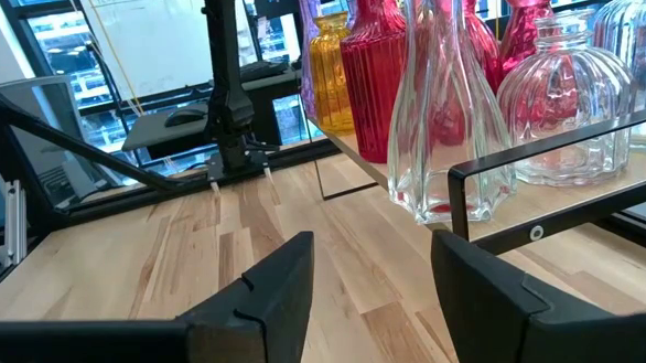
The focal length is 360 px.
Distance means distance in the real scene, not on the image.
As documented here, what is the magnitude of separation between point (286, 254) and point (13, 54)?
3.724m

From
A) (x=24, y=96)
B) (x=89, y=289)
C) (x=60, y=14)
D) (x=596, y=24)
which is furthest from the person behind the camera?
(x=60, y=14)

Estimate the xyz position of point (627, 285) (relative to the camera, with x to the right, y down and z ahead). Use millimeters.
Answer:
(261, 89, 291)

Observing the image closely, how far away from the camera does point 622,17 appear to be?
0.182m

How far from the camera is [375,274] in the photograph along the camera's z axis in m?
0.380

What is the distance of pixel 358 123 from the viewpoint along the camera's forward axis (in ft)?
0.887

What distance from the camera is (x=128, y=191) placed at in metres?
0.763

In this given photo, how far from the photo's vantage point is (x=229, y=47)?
0.630m

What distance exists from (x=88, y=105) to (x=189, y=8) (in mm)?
1219

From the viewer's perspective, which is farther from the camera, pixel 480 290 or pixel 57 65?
pixel 57 65

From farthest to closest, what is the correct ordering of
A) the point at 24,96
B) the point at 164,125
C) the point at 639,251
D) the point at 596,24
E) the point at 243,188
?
the point at 24,96 → the point at 164,125 → the point at 243,188 → the point at 639,251 → the point at 596,24

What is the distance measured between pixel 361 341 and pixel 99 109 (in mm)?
3635

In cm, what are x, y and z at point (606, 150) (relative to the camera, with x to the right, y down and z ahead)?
(13.6, -1.5, 16.5)

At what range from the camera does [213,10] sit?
1.957 feet

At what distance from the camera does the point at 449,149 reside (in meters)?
0.170

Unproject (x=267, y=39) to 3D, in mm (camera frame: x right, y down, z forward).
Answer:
(-465, -1198, 3052)

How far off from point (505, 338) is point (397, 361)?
239mm

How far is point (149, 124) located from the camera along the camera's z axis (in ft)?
4.189

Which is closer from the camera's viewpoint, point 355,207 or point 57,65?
point 355,207

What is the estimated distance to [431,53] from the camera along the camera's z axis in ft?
0.540

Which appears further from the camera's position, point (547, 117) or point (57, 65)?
point (57, 65)

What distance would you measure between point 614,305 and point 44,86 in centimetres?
210.4

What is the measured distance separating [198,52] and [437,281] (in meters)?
3.546
